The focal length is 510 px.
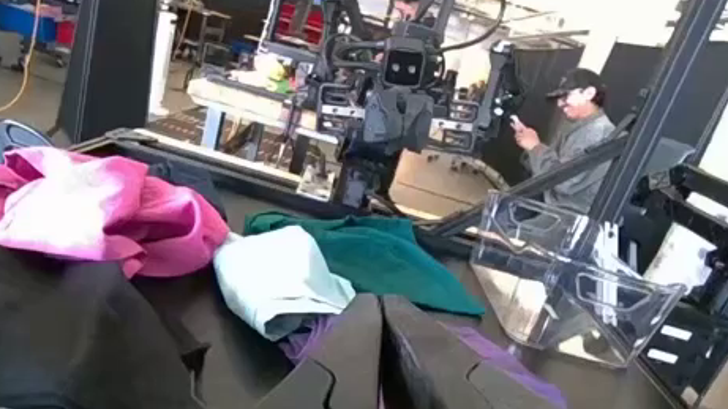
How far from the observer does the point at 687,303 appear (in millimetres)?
760

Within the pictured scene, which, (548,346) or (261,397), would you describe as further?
(548,346)

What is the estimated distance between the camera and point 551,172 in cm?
74.0

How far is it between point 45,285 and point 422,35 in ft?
1.58

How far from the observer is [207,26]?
16.149 ft

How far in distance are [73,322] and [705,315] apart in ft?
2.57

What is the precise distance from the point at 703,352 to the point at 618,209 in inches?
9.13

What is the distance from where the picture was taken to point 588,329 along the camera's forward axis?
594 millimetres

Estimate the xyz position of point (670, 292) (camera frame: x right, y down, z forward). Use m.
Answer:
(0.331, 0.097, 0.565)

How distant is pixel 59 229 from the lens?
1.267ft

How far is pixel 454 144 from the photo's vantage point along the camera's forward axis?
602 millimetres

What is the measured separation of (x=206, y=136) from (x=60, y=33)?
4077 millimetres

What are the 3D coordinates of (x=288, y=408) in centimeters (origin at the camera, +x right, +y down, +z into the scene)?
(-0.9, 2.4, 5.9)

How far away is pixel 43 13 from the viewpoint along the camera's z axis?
485.4 cm

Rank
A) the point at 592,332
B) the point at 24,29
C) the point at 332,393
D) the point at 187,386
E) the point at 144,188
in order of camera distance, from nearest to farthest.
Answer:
the point at 332,393 → the point at 187,386 → the point at 144,188 → the point at 592,332 → the point at 24,29

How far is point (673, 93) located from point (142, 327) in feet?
2.42

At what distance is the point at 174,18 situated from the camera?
4.95 metres

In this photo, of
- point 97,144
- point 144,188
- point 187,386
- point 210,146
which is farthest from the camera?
point 210,146

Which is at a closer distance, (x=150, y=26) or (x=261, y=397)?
(x=261, y=397)

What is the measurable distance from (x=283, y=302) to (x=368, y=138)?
0.819 feet

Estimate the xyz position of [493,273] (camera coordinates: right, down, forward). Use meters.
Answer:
(0.173, 0.094, 0.692)

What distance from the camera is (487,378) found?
68 millimetres

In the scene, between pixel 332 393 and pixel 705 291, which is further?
pixel 705 291
